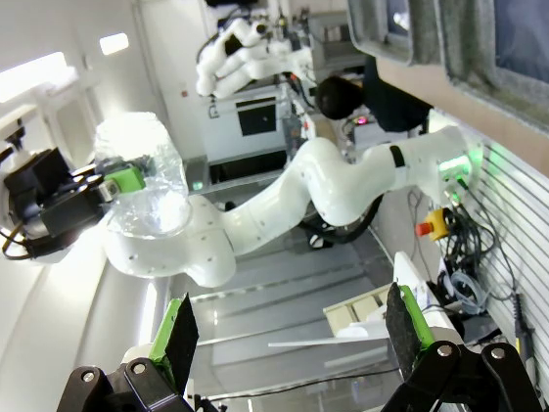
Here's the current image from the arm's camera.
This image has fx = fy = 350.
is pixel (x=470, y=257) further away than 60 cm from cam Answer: Yes
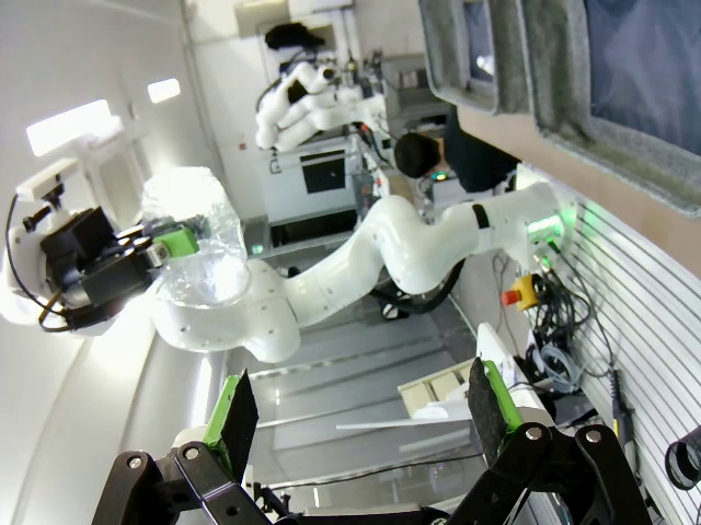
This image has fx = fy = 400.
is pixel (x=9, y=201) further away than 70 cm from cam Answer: Yes
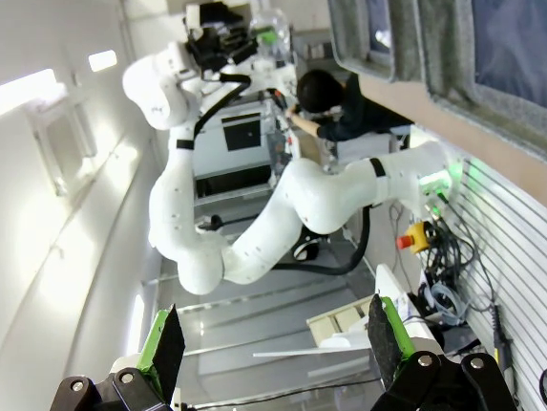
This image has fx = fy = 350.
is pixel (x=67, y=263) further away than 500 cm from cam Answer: No
